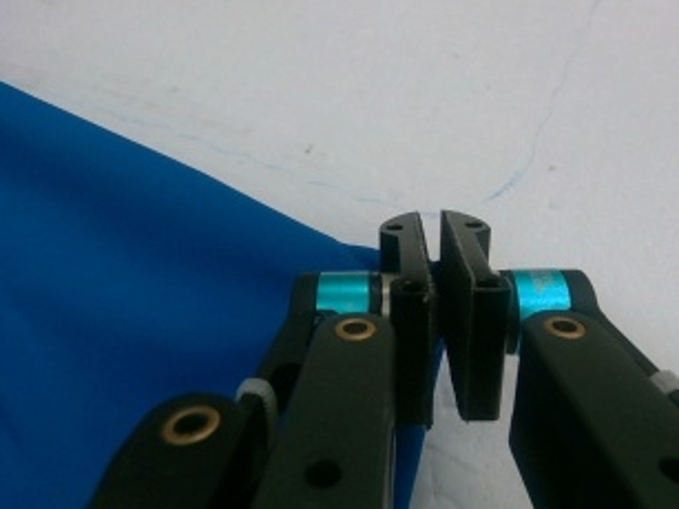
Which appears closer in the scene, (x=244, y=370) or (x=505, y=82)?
(x=244, y=370)

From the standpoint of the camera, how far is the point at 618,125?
0.533 feet

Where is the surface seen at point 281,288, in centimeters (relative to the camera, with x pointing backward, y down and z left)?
(-14.3, 1.0, 1.6)

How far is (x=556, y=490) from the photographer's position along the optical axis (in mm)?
61

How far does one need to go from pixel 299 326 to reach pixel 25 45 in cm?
25.7

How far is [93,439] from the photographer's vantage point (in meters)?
0.13

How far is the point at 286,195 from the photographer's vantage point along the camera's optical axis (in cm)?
17.1

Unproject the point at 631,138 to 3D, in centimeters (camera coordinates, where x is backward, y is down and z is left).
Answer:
(-15.8, -4.0, -10.1)

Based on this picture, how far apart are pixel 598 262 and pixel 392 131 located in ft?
0.28

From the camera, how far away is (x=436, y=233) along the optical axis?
0.15m

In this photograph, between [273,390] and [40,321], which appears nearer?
[273,390]

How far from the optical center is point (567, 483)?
5.8 cm

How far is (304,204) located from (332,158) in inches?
0.90

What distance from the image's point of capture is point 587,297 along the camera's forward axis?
0.266ft

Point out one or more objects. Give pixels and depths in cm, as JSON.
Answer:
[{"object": "blue cloth", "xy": [80, 268], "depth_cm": 16.9}]

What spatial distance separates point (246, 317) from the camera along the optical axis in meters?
0.14

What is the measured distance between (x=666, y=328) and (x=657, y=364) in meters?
0.01

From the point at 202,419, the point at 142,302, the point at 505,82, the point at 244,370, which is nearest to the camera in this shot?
the point at 202,419
